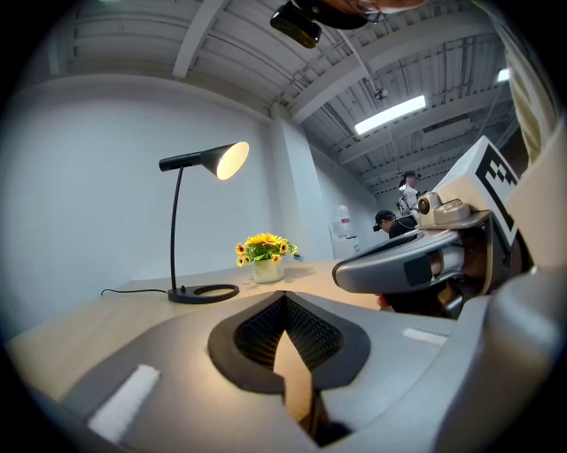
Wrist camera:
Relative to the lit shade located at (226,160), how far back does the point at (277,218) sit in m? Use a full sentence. Compared with the lit shade located at (226,160), the point at (277,218) is farther from the lens by 1.17 meters.
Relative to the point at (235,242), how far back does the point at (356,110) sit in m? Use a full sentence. Compared with the point at (235,242), the point at (356,110) is farther from the lens by 1.46 meters.
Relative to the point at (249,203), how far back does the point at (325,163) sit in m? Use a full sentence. Compared with the point at (249,203), the point at (325,163) is farther from the lens by 2.34 meters.
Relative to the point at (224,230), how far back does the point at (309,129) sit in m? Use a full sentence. Compared with the point at (224,230), the point at (309,129) is farther from the lens by 2.13 meters.
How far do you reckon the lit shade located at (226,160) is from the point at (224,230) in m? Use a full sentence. The actual distance between the lit shade located at (226,160) and the point at (224,230) is close to 0.81 meters.
